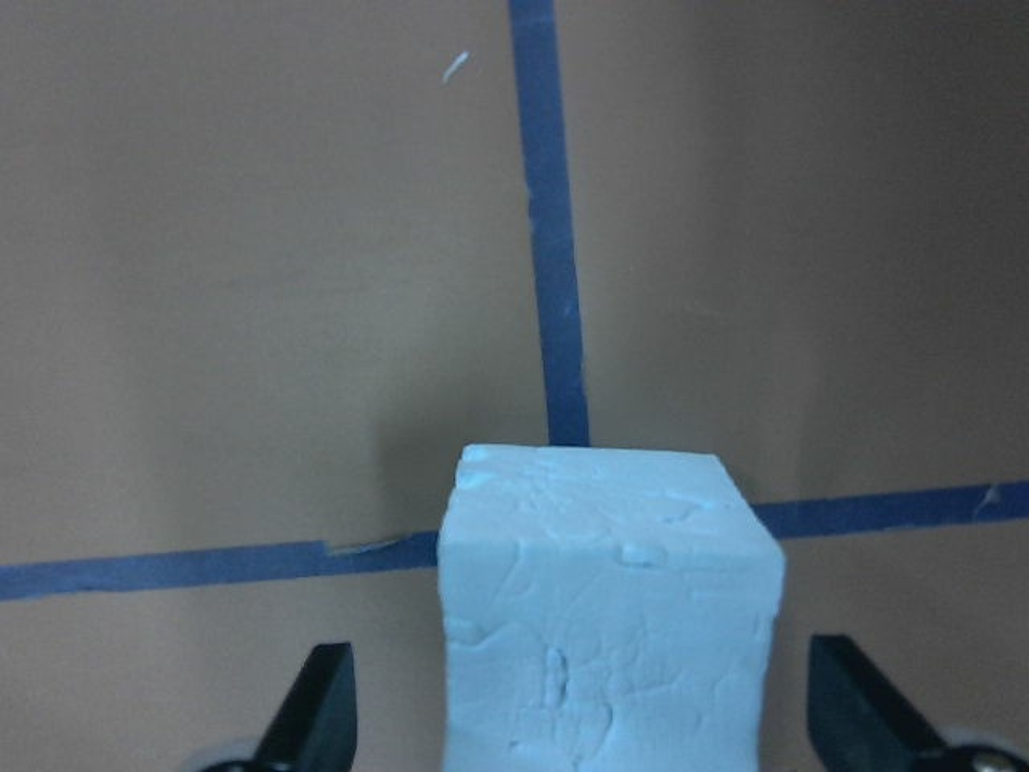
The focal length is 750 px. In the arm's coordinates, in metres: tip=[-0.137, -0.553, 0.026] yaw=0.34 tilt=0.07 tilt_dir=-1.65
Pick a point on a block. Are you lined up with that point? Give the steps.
Block: at (613, 578)
Going straight down, the gripper lands at: (576, 656)
Gap right in the image: about 0.006 m
Gap up in the image: about 0.031 m
Image right, in the arm's axes = (cos(yaw), sin(yaw)) = (cos(0.34), sin(0.34)) = (0.943, 0.333)
Image up, in the arm's axes = (-sin(yaw), cos(yaw)) = (-0.333, 0.943)
Move = gap right * image right + gap up * image up = 0.006 * (0.943, 0.333) + 0.031 * (-0.333, 0.943) = (-0.005, 0.031) m
New position = tip + move = (-0.137, -0.553) + (-0.005, 0.031) = (-0.142, -0.522) m
Distance to move = sqrt((-0.005)^2 + 0.031^2) = 0.031 m
Lined up (within 0.02 m)? 0.031 >= 0.02, so no
